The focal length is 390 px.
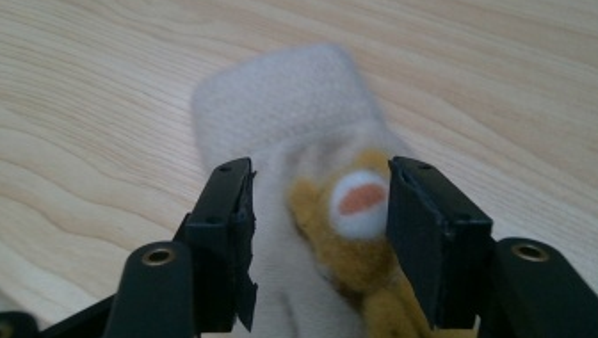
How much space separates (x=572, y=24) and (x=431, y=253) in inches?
7.45

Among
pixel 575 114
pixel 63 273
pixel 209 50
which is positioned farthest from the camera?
pixel 209 50

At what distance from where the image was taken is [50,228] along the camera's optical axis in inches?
6.05

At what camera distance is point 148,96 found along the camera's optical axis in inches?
7.29

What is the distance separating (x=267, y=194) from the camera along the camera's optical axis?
0.441 ft

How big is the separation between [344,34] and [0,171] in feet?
0.575

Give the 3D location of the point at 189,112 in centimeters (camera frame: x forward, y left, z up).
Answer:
(17.9, 5.1, 2.6)

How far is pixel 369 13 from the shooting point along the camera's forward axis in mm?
207

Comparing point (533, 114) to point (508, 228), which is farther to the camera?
point (533, 114)

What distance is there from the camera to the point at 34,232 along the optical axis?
0.503 feet

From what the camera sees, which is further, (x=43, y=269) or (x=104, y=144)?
(x=104, y=144)

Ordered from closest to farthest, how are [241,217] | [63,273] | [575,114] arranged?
[241,217] < [63,273] < [575,114]

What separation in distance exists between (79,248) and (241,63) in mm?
111

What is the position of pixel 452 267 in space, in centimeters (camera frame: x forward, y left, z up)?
(7.2, -2.8, -1.8)

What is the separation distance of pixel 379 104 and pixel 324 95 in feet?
0.101

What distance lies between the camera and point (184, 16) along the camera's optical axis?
21.3cm

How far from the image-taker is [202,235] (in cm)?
7.1

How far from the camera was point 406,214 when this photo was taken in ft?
0.286

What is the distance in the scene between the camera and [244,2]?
21.6 centimetres

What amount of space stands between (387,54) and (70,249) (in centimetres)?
16.7

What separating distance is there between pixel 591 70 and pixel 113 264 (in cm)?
22.7

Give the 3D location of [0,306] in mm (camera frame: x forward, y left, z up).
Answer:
(140, 110, -51)

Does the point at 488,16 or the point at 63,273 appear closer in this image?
the point at 63,273
